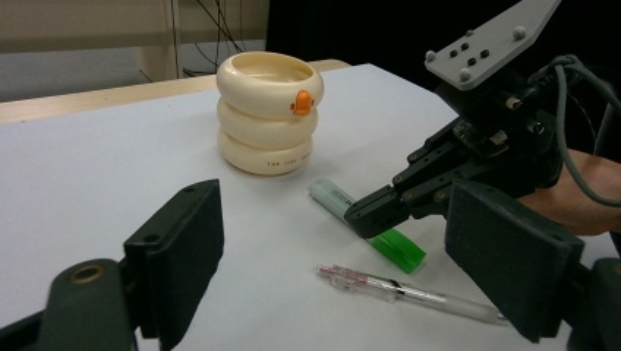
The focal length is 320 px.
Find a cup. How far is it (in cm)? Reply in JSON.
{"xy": [268, 111], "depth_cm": 27.5}
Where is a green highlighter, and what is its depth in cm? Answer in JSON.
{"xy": [333, 199], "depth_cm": 29.6}
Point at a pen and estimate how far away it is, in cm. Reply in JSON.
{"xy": [406, 291], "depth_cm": 23.7}
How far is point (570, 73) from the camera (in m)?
0.154
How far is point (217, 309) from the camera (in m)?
0.209
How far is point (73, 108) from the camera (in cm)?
40.3
